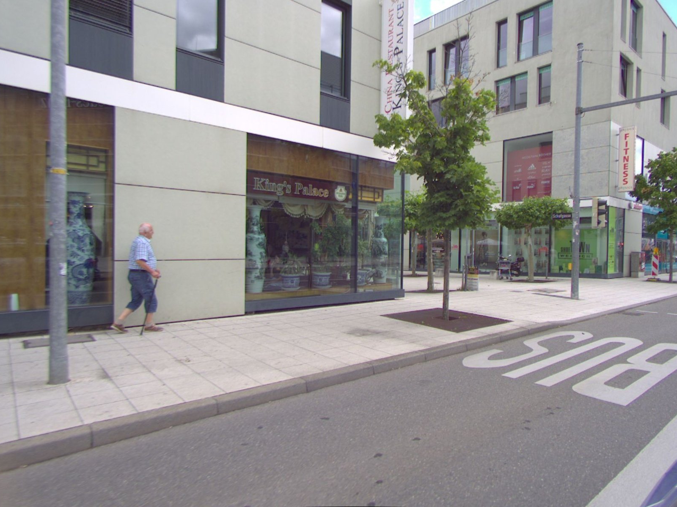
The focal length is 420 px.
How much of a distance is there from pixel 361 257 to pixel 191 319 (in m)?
5.58

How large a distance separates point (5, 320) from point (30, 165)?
2.23 m

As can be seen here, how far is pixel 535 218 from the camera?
1965 cm

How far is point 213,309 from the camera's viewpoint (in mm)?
8116

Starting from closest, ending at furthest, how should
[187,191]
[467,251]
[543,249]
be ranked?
[187,191] → [543,249] → [467,251]

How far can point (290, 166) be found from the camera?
9378 mm

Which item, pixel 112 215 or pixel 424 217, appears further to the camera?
pixel 424 217

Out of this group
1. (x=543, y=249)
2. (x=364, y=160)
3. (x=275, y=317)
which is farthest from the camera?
(x=543, y=249)

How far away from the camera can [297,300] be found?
9.28m

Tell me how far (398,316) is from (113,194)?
5.60 meters

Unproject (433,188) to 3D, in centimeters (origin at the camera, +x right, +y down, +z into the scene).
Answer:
(207, -136, 903)

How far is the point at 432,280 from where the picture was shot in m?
20.6

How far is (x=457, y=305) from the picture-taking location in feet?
33.5

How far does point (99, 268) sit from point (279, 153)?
4.12 meters

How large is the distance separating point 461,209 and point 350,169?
3.57 m

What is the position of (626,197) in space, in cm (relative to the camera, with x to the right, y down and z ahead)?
(1546, -288, 2188)

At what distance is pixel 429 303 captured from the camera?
34.4 ft

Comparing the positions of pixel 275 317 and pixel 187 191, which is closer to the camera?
pixel 187 191

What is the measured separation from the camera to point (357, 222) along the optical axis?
12.0 meters

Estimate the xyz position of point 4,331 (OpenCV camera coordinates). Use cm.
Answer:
(-482, 109, 630)

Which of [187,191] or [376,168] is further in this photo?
[376,168]

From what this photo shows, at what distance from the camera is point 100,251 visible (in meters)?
6.93

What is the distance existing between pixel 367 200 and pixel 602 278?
48.5 feet
